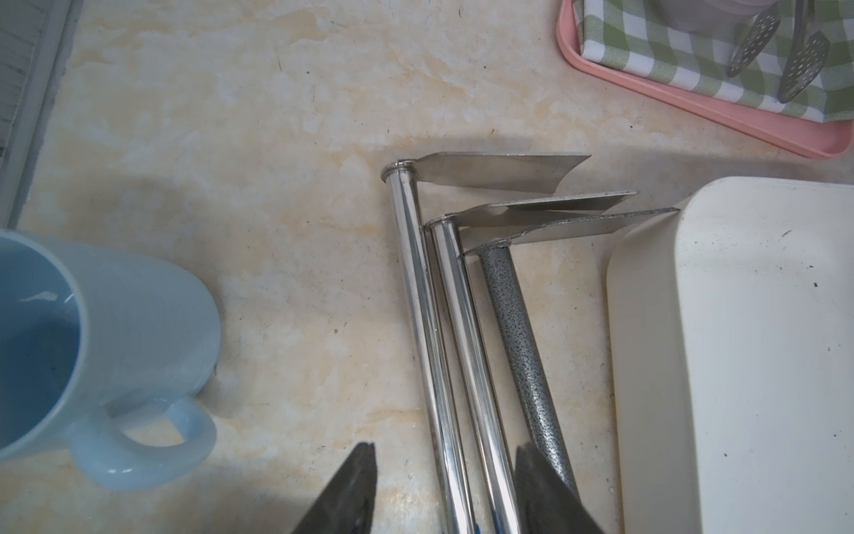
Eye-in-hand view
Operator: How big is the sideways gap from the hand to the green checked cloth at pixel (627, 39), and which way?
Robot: right by 6.7 inches
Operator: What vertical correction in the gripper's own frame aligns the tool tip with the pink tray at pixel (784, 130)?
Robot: up by 3.0 inches
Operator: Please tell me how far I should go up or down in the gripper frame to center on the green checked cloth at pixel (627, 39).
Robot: up by 5.6 inches
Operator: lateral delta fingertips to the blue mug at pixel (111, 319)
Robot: left by 5.5 inches
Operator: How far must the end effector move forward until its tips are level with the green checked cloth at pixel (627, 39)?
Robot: 10.1 inches
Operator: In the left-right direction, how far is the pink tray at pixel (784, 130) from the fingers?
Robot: right by 13.0 inches
